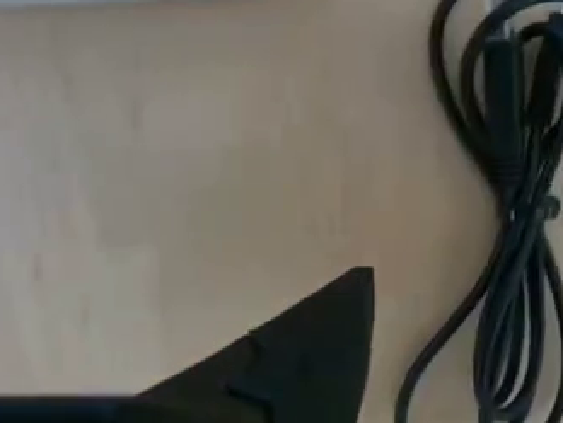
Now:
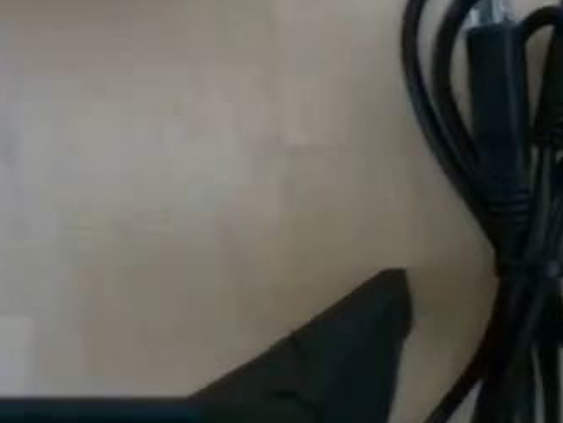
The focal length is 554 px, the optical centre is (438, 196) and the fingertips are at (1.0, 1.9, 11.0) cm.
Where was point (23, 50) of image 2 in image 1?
[151, 55]
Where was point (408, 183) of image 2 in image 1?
[432, 151]
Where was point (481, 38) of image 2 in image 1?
[494, 51]
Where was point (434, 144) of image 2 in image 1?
[452, 122]
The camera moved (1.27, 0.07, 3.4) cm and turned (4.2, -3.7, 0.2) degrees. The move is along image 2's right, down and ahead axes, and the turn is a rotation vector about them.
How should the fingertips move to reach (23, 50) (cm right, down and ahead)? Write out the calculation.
Match in image 1: (151, 55)
Lens distortion: small
Without the rotation = (151, 55) rotated by (-4.2, 3.7, -0.2) degrees = (199, 102)
Parallax in x = 199 - 23 = 176 px
Pixels from centre = 199 - 438 = -239 px
Depth = (focal length · move right - pixels from centre · move ahead) / parallax = (554 · 1.27 - (-239) · 3.4) / 176 = (703.58 - (-812.6)) / 176 = 1516.18 / 176 = 8.6 cm
Right of the camera = (x - centre x) · depth / focal length = (23 - 438) · 8.6 / 554 = -6.4 cm
Down from the camera = (y - centre y) · depth / focal length = (50 - 196) · 8.6 / 554 = -2.3 cm
Offset = (right, down, depth) - fingertips = (-6.4, -2.3, 8.6) - (1.0, 1.9, 11.0) = (-7.4, -4.2, -2.4) cm
Between the fingers? no
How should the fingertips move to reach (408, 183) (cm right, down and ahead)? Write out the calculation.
Match in image 1: (432, 151)
Lens distortion: small
Without the rotation = (432, 151) rotated by (-4.2, 3.7, -0.2) degrees = (468, 192)
Parallax in x = 468 - 408 = 60 px
Pixels from centre = 468 - 438 = 30 px
Depth = (focal length · move right - pixels from centre · move ahead) / parallax = (554 · 1.27 - 30 · 3.4) / 60 = (703.58 - 102) / 60 = 601.58 / 60 = 10.0 cm
Right of the camera = (x - centre x) · depth / focal length = (408 - 438) · 10.0 / 554 = -0.5 cm
Down from the camera = (y - centre y) · depth / focal length = (183 - 196) · 10.0 / 554 = -0.2 cm
Offset = (right, down, depth) - fingertips = (-0.5, -0.2, 10.0) - (1.0, 1.9, 11.0) = (-1.5, -2.1, -1.0) cm
Between the fingers? no
